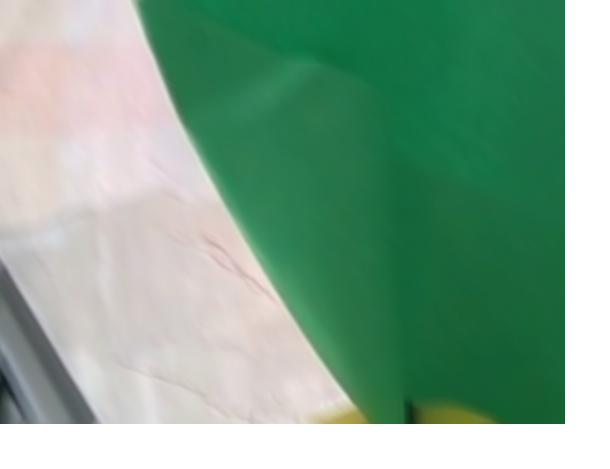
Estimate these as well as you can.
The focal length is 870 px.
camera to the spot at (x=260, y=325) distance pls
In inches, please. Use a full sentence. From the viewpoint of this photo, the spot at (x=260, y=325) is 7.6 in away.
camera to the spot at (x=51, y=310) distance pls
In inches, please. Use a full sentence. Measured from the camera, the spot at (x=51, y=310) is 12.6 in away.
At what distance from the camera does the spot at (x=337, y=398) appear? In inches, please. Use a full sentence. In camera coordinates, the spot at (x=337, y=398) has a depth of 6.8 in.
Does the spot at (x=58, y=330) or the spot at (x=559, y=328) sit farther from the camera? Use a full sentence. Of the spot at (x=58, y=330) and the spot at (x=559, y=328), the more distant from the viewpoint is the spot at (x=58, y=330).
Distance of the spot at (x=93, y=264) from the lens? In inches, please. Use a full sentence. The spot at (x=93, y=264) appears at a camera distance of 11.0 in.
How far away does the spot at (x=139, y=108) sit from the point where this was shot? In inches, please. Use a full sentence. The estimated depth of the spot at (x=139, y=108) from the camera is 9.3 in.
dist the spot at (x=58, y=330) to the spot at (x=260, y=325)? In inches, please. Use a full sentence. In the real scene, the spot at (x=58, y=330) and the spot at (x=260, y=325) are separated by 5.7 in, point to point.
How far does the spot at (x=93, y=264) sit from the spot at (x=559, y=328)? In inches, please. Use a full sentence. From the spot at (x=559, y=328) to the spot at (x=93, y=264) it is 7.8 in.
